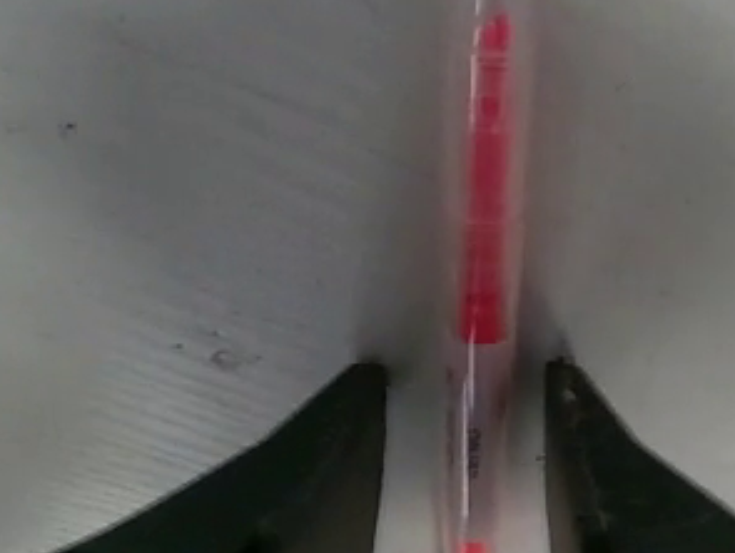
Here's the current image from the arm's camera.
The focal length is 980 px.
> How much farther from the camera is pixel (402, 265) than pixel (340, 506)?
2.8 cm
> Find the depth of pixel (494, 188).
12.0 cm
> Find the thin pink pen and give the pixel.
(484, 240)
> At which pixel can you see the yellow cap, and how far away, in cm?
There isn't a yellow cap in this view.
